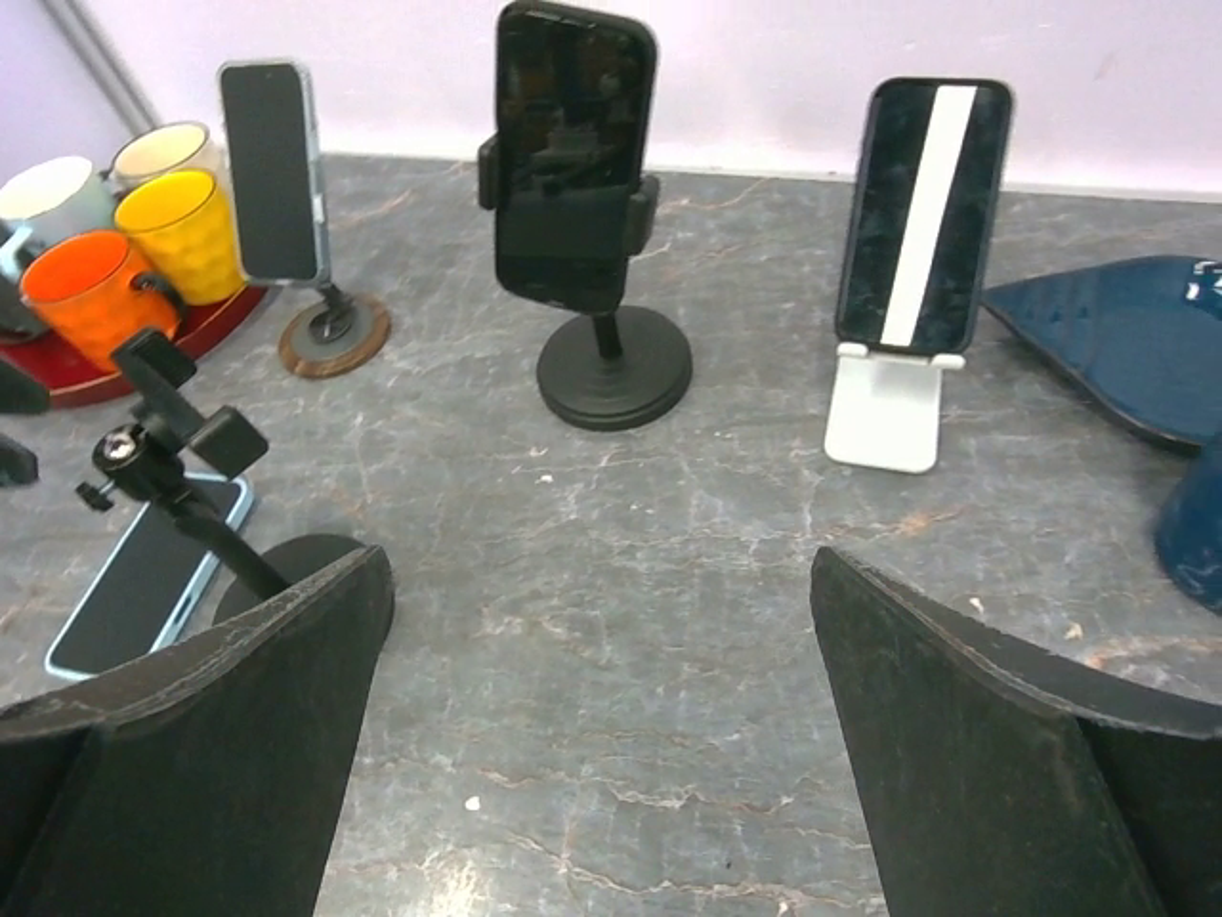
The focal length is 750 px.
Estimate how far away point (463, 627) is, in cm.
44.0
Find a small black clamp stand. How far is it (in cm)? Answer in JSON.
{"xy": [613, 371], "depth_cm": 52.1}
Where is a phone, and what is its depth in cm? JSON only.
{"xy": [936, 132], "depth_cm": 40.3}
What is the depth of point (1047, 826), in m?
0.070
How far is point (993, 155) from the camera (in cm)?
39.6
